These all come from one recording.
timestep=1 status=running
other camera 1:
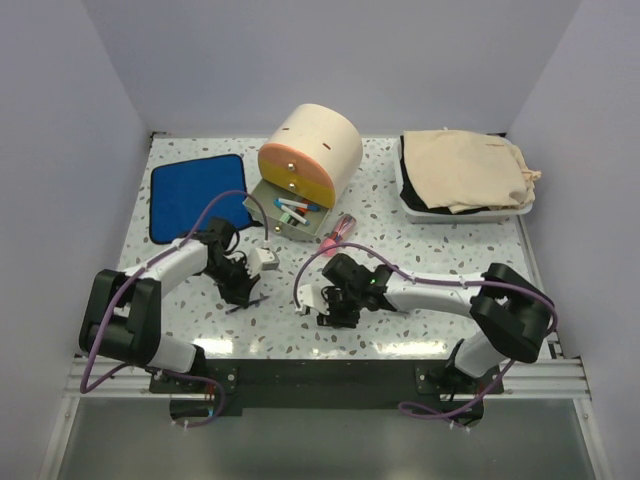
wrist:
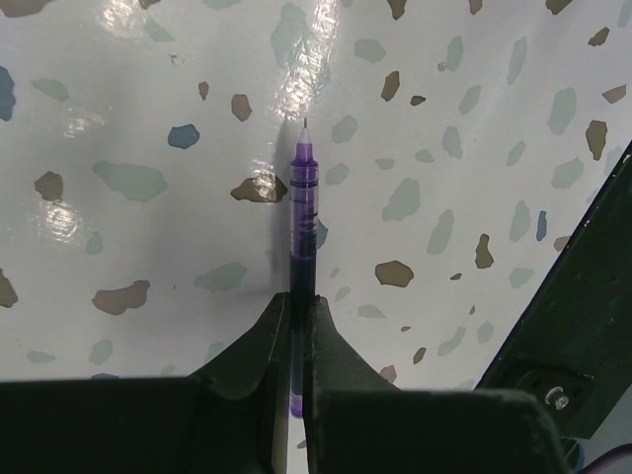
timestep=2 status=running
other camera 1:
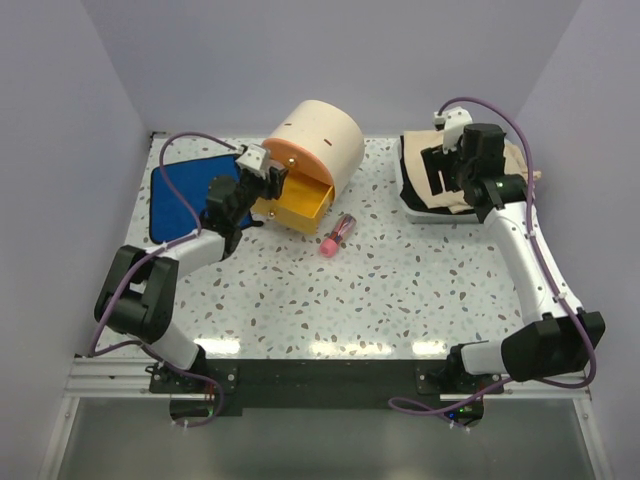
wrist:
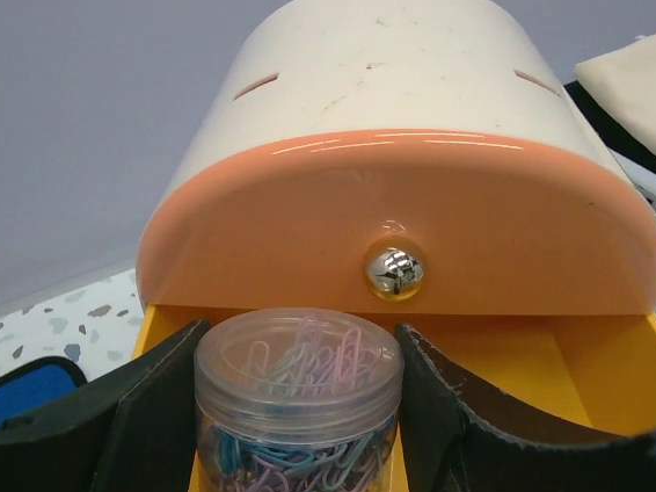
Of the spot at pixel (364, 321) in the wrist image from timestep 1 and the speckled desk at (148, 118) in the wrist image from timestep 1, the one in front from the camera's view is the speckled desk at (148, 118) in the wrist image from timestep 1.
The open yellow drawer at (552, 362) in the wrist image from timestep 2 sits 25 centimetres from the camera.
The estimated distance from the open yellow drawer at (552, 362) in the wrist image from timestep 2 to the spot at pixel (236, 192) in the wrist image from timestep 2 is 20 centimetres.
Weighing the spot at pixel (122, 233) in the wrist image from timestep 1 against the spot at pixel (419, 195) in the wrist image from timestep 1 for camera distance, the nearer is the spot at pixel (122, 233) in the wrist image from timestep 1.
